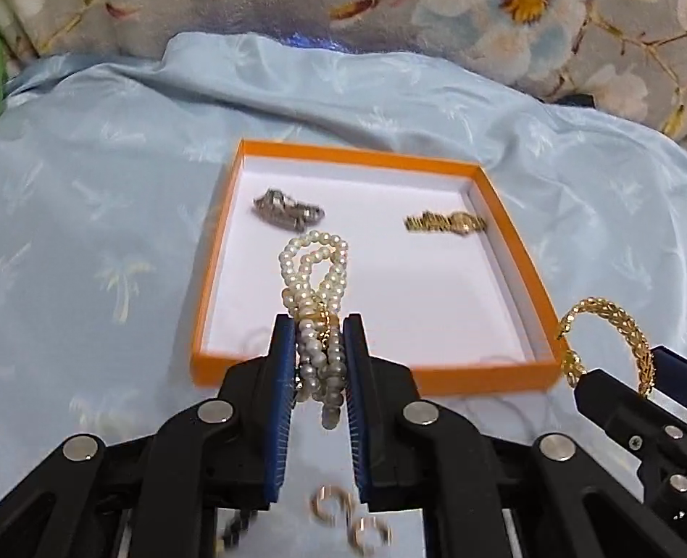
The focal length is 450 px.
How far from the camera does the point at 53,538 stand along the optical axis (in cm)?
4.5

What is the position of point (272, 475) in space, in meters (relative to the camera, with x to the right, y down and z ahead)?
(-0.011, 0.034, 0.069)

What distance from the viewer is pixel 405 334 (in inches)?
10.49

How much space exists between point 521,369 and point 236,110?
32.9 centimetres

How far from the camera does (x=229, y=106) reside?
389 millimetres

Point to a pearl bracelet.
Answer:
(315, 291)

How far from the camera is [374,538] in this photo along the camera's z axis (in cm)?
17.6

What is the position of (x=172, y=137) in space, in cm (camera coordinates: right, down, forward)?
(-15.3, -12.4, 36.3)

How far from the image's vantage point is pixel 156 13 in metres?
0.38

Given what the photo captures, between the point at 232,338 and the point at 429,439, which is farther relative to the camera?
the point at 232,338

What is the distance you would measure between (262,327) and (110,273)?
10.3 centimetres

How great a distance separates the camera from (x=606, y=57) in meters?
0.46

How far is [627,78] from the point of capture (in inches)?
18.96

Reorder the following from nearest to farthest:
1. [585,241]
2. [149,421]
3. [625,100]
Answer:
1. [149,421]
2. [585,241]
3. [625,100]

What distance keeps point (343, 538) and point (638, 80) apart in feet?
2.10

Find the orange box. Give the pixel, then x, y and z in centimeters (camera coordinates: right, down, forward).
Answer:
(506,240), at (12.2, -2.5, 31.6)

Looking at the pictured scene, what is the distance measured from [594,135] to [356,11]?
322mm

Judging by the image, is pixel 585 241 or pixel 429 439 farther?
pixel 585 241

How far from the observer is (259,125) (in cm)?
38.7
